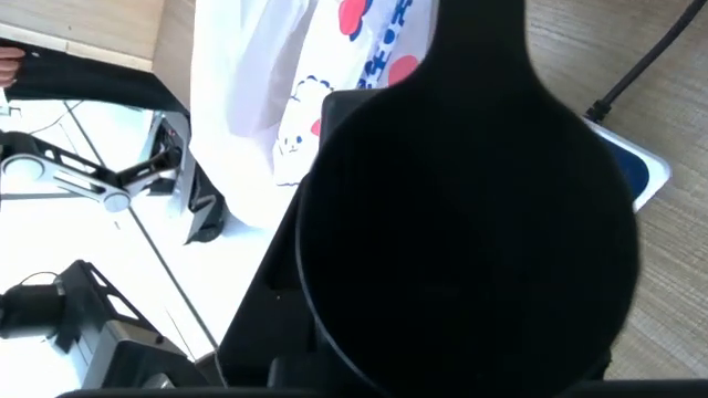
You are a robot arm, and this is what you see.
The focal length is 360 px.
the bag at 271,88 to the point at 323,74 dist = 17.1 centimeters.
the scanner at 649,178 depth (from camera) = 15.1 centimeters.
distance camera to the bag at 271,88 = 39.8 centimeters.
